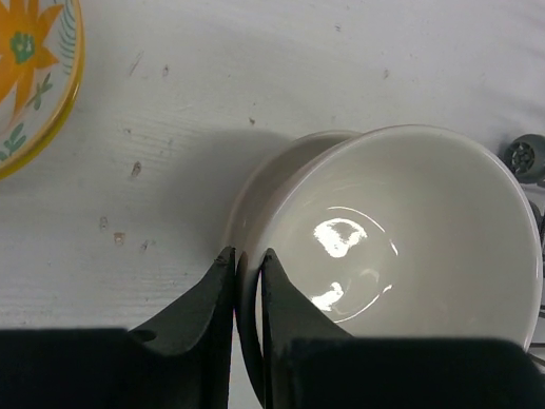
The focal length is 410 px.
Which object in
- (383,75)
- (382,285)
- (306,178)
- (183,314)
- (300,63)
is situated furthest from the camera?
(383,75)

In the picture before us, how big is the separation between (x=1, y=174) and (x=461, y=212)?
0.178 m

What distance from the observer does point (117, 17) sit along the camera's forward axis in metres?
0.208

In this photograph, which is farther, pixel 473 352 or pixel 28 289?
pixel 28 289

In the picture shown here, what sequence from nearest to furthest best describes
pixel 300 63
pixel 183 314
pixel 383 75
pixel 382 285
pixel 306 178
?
pixel 183 314
pixel 306 178
pixel 382 285
pixel 300 63
pixel 383 75

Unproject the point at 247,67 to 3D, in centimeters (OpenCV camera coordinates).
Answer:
(-1.4, -7.8, 23.5)

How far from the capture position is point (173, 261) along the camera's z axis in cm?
22.9

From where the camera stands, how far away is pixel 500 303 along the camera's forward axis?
0.538 feet

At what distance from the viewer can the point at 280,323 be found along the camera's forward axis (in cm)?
8.3

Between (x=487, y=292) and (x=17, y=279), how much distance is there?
0.717 feet

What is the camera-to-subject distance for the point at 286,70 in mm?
243

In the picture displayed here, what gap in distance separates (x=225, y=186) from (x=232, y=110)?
0.142ft

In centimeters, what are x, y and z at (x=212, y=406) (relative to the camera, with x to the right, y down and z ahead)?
(-1.4, 4.8, 9.6)

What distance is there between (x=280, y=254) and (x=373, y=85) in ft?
0.471

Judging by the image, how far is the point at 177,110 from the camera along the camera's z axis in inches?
8.78

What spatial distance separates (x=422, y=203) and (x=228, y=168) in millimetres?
109

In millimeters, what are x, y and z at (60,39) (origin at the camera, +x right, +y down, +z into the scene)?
(-78, -61, 150)

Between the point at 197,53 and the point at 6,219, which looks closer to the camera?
the point at 6,219

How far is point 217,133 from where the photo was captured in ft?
0.761

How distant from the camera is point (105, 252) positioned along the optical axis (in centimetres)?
21.6

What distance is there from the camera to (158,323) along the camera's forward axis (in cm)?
8.5

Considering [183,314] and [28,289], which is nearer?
[183,314]

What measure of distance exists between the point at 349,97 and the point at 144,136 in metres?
0.128
